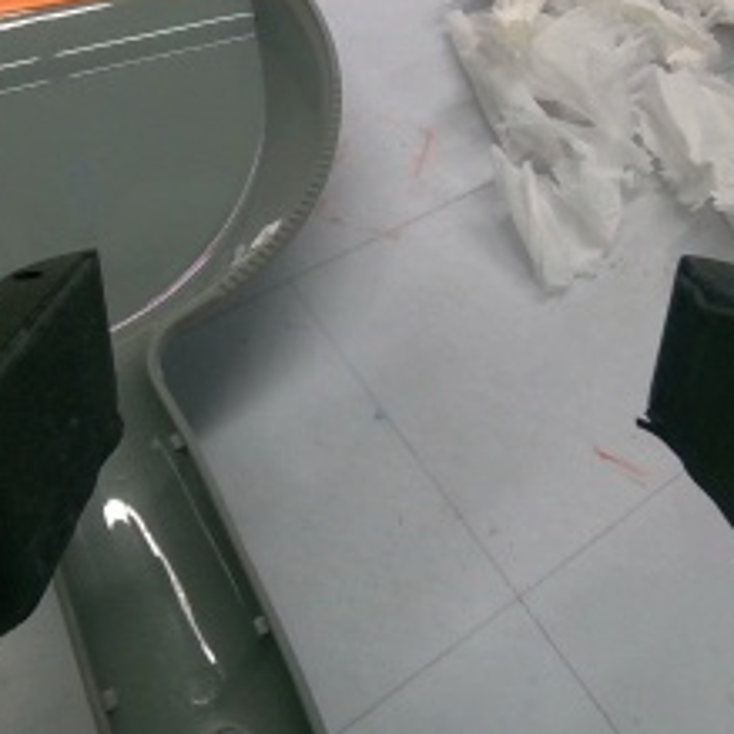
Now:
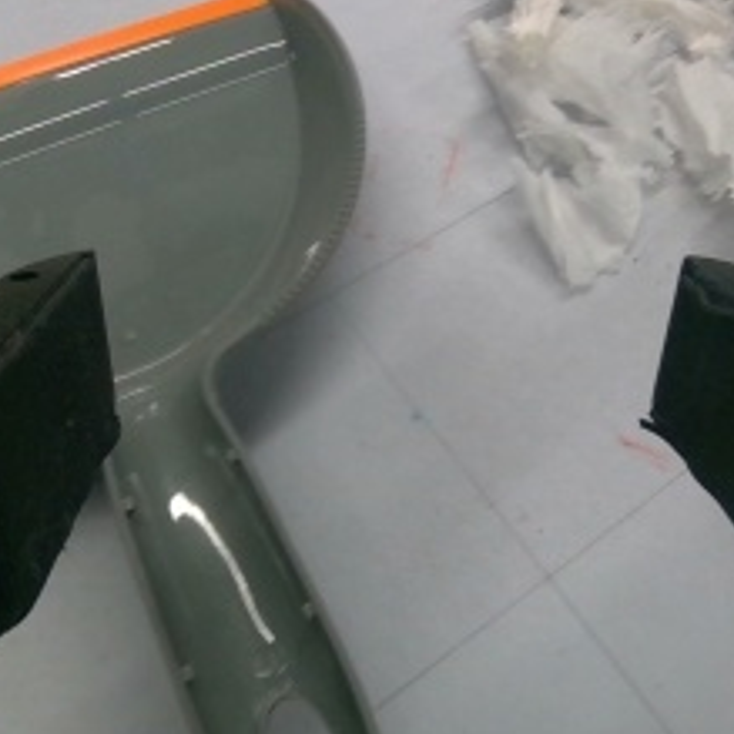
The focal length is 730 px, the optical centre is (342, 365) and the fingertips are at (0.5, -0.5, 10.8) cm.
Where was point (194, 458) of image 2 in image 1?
[136, 452]
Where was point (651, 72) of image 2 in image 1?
[631, 78]
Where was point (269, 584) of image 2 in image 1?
[215, 596]
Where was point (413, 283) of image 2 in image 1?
[380, 273]
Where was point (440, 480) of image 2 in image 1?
[404, 487]
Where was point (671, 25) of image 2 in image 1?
[652, 33]
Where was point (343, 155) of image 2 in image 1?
[313, 134]
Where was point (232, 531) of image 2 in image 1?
[173, 534]
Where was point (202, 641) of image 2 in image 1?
[130, 662]
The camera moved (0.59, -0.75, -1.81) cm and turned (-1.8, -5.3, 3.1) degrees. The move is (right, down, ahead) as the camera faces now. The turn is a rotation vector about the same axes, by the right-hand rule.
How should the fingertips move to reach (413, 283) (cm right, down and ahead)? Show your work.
In image 1: (380, 273)
Lens distortion: small
Without the rotation = (380, 273) rotated by (1.8, 5.3, -3.1) degrees = (443, 245)
Disparity in y = 245 - 283 = -38 px
Pixels from centre = 245 - 365 = -120 px
Depth = (focal length * move down - pixels from centre * move ahead) / disparity = (730 * (-0.75) - (-120) * (-1.81)) / (-38) = (-547.5 - 217.2) / (-38) = -764.7 / (-38) = 20.1 cm
Right of the camera = (x - centre x) * depth / focal length = (413 - 342) * 20.1 / 730 = 2.0 cm
Down from the camera = (y - centre y) * depth / focal length = (283 - 365) * 20.1 / 730 = -2.3 cm
From the fingertips = (right, down, depth) - fingertips = (2.0, -2.3, 20.1) - (0.5, -0.5, 10.8) = (1.5, -1.8, 9.3) cm
Would the fingertips close on that exact spot? no
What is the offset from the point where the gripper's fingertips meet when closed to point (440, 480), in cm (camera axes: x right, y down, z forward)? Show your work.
In image 1: (404, 487)
Lens distortion: small
Without the rotation = (404, 487) rotated by (1.8, 5.3, -3.1) degrees = (478, 460)
Disparity in x = 478 - 440 = 38 px
Pixels from centre = 478 - 342 = 136 px
Depth = (focal length * move right - pixels from centre * move ahead) / disparity = (730 * 0.59 - 136 * (-1.81)) / 38 = (430.7 - (-246.16)) / 38 = 676.86 / 38 = 17.8 cm
Right of the camera = (x - centre x) * depth / focal length = (440 - 342) * 17.8 / 730 = 2.4 cm
Down from the camera = (y - centre y) * depth / focal length = (480 - 365) * 17.8 / 730 = 2.8 cm
From the fingertips = (right, down, depth) - fingertips = (2.4, 2.8, 17.8) - (0.5, -0.5, 10.8) = (1.9, 3.3, 7.0) cm
Would the fingertips close on that exact spot? no
